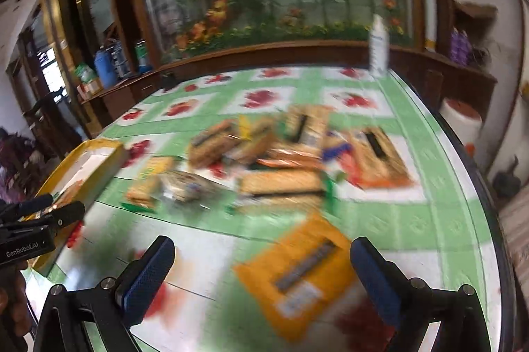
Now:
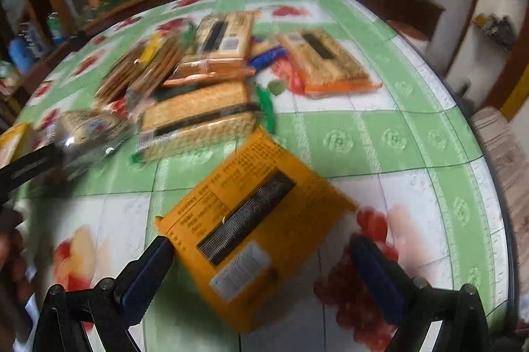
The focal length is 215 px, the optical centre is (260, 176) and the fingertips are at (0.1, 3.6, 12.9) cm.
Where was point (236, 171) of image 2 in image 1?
[300, 237]
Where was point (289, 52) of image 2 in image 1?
[352, 148]
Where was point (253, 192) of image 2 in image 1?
[311, 251]
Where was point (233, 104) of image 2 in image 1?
[307, 188]
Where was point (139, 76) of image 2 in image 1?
[235, 147]
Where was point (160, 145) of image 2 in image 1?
[253, 206]
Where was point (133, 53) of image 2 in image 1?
[228, 127]
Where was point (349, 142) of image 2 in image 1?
[382, 226]
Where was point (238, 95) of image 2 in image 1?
[312, 182]
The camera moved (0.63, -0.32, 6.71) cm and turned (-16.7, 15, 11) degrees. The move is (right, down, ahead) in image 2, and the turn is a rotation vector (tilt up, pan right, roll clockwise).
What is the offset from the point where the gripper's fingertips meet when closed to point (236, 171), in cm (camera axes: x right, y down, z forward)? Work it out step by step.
Same point in image 1: (300, 237)
Lens distortion: too large to triangulate
Depth: about 11.9 cm
Right of the camera = (x - centre x) * depth / focal length = (236 - 260) * 11.9 / 215 = -1.3 cm
Down from the camera = (y - centre y) * depth / focal length = (171 - 176) * 11.9 / 215 = -0.3 cm
From the fingertips = (right, down, depth) - fingertips = (-1.3, -0.3, 11.9) - (0.1, 3.6, 12.9) = (-1.4, -3.9, -1.0) cm
Is that point where the fingertips would close? no
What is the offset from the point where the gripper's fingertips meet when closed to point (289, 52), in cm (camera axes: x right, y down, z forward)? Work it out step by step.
Same point in image 1: (352, 148)
Lens distortion: too large to triangulate
Depth: about 18.5 cm
Right of the camera: about 2.8 cm
Down from the camera: about -12.2 cm
From the fingertips = (right, down, depth) - fingertips = (2.8, -12.2, 18.5) - (0.1, 3.6, 12.9) = (2.7, -15.8, 5.6) cm
Is that point where the fingertips would close? no
